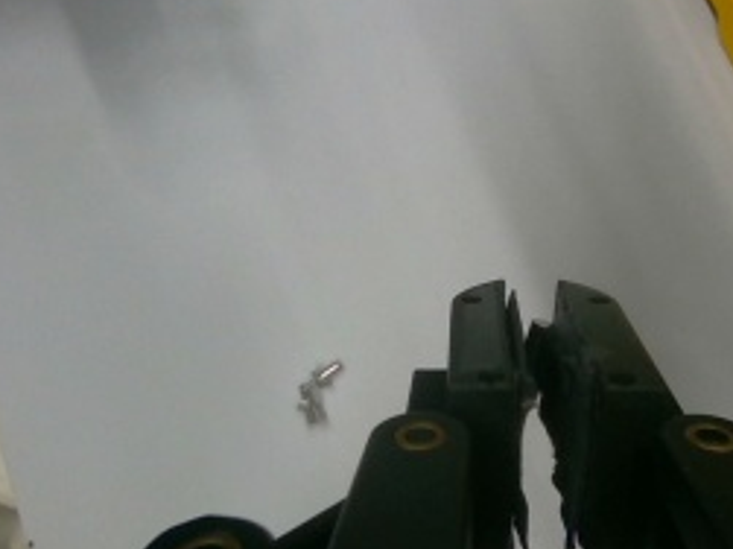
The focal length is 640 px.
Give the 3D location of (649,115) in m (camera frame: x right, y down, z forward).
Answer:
(0.127, -0.072, 0.271)

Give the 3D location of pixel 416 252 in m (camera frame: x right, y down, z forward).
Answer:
(0.022, -0.009, 0.275)

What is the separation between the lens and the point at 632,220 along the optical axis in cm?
26.2

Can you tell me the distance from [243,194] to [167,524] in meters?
0.141

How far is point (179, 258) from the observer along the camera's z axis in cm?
29.1

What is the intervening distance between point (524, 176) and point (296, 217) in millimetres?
101

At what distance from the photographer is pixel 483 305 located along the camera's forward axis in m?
0.098

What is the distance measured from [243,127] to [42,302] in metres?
0.115

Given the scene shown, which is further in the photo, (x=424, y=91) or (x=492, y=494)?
(x=424, y=91)

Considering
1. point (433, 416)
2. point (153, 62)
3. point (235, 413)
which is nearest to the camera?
point (433, 416)

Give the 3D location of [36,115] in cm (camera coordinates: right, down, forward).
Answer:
(-14.8, -7.2, 31.9)

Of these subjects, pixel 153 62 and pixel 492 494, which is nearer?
pixel 492 494

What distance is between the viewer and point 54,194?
1.011ft

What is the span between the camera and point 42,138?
0.316 metres

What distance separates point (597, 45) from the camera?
0.283 meters

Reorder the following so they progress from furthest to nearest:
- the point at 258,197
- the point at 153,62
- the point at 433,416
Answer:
the point at 153,62, the point at 258,197, the point at 433,416

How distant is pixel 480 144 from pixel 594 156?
51 mm

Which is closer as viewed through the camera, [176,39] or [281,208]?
[281,208]

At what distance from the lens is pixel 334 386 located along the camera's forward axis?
10.52 inches

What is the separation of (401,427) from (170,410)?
0.224 m

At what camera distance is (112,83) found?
0.317m

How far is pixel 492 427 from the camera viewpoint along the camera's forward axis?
75mm

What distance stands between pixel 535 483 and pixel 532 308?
72 mm
